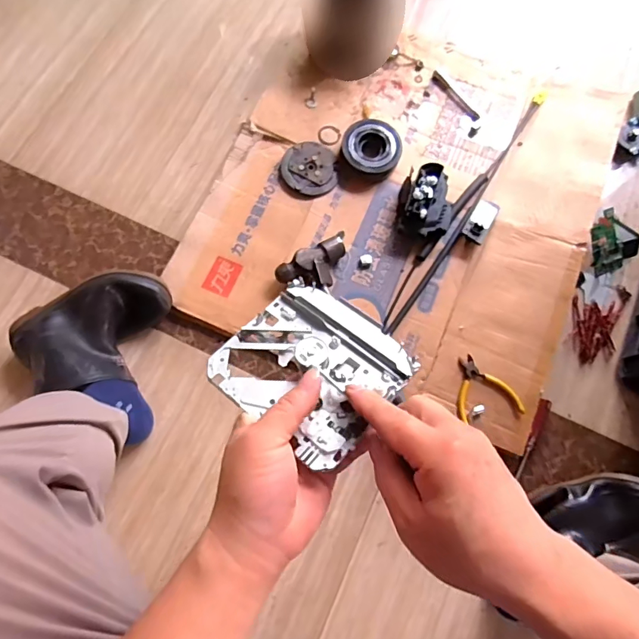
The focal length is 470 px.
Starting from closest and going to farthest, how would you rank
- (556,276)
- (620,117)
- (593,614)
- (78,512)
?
(593,614) → (78,512) → (556,276) → (620,117)

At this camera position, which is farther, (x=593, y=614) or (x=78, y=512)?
(x=78, y=512)

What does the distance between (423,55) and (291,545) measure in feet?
3.033

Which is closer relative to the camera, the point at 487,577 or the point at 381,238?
the point at 487,577

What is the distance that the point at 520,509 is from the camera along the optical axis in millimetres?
259

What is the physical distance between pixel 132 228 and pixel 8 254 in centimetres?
20.8

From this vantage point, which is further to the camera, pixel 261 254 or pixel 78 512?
pixel 261 254

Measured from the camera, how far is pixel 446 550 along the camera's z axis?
0.252 m

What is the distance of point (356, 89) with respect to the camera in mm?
886

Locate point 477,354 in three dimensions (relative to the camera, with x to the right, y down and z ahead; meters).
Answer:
(0.252, 0.056, 0.750)

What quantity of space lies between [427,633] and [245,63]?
1.017 metres

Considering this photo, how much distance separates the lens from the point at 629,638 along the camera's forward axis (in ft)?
0.733

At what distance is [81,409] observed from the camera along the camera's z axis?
20.14 inches

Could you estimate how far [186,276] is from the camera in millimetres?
764

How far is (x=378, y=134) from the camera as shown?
81.6 cm

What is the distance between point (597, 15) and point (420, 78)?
438 millimetres

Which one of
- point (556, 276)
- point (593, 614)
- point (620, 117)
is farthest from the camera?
point (620, 117)

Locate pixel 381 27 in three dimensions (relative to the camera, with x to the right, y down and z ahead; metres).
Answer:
(0.106, -0.502, 0.801)

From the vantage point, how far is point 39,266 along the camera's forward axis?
778 mm

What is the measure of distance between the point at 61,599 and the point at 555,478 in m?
0.698

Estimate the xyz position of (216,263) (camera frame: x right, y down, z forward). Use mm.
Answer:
(-172, -94, 772)

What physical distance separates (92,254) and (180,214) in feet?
0.538

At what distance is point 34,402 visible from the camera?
49.0 cm
